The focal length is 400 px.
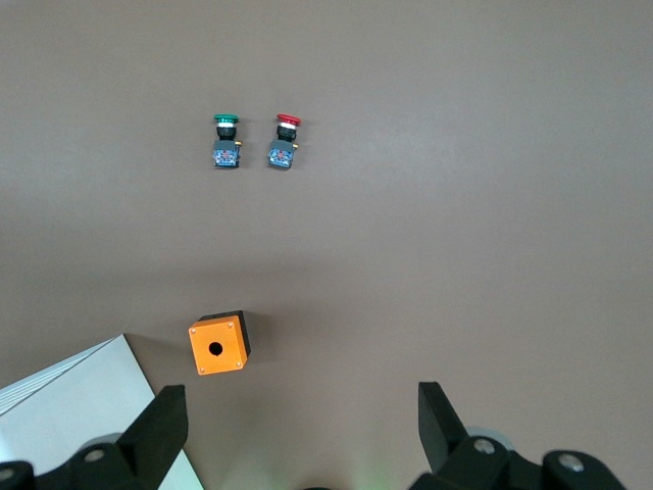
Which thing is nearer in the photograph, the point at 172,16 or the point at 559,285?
the point at 172,16

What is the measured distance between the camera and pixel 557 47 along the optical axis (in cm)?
60.7

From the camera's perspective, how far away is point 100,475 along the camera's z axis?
96 mm

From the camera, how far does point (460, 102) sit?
62.0cm

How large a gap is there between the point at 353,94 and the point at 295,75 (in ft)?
0.316

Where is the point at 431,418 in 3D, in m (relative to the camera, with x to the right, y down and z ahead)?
(0.034, 0.057, 0.131)

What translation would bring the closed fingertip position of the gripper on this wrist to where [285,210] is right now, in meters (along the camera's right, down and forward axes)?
(-0.061, -0.118, 0.484)

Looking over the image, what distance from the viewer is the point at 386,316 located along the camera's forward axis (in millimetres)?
669

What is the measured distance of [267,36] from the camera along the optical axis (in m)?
0.611

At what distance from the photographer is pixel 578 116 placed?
62.0 centimetres

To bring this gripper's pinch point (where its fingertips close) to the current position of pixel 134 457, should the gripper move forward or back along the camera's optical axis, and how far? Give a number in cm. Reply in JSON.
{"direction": "back", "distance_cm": 5.1}

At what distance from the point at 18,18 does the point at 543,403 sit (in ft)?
3.506

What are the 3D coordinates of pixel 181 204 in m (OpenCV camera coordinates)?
(-0.243, -0.069, 0.649)

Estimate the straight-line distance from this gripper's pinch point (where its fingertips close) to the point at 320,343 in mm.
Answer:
524

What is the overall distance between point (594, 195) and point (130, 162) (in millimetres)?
758

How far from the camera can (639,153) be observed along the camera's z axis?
2.053 feet

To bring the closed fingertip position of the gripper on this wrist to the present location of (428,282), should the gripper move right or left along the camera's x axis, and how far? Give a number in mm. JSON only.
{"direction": "right", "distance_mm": 176}

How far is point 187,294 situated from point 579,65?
0.730 metres

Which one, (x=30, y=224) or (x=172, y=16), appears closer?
(x=172, y=16)

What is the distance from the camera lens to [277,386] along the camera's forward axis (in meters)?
0.689

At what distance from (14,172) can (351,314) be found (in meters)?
0.605

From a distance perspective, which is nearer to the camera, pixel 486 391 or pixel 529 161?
pixel 529 161

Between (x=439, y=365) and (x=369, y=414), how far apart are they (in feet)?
0.491

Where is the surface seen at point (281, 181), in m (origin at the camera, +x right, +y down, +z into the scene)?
(-0.078, -0.106, 0.641)

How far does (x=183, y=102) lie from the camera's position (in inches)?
24.67
